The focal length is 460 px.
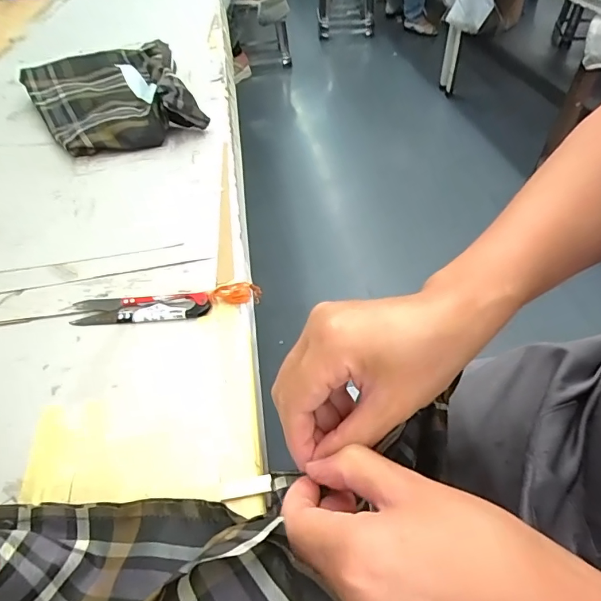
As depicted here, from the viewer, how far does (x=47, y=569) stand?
0.661ft

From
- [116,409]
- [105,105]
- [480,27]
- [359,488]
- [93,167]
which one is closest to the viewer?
[359,488]

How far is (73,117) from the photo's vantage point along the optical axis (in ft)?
1.832

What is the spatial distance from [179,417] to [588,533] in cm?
32.6

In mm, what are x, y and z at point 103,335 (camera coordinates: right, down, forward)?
(-144, 26, 334)

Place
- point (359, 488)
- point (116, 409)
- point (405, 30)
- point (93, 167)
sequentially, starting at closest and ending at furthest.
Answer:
1. point (359, 488)
2. point (116, 409)
3. point (93, 167)
4. point (405, 30)

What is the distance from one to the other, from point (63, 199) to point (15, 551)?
36.0 cm

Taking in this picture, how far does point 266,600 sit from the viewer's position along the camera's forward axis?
17.8cm

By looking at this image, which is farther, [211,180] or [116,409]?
[211,180]

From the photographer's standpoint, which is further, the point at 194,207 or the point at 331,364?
the point at 194,207

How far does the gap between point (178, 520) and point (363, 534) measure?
0.098 meters

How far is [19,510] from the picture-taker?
224mm

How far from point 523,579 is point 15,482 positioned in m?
0.263

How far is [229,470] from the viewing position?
0.256 meters

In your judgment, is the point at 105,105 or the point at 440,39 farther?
the point at 440,39

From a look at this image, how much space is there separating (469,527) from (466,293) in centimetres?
11.6

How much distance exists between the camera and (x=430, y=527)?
17.5 cm

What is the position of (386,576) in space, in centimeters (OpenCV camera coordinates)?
(3.1, 9.9, 16.3)

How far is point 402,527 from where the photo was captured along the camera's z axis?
0.174m

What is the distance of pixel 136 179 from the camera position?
0.471m

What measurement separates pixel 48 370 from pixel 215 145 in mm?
303

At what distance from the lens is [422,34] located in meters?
2.421

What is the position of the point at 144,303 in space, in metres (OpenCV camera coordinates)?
(-0.118, 0.002, 0.346)
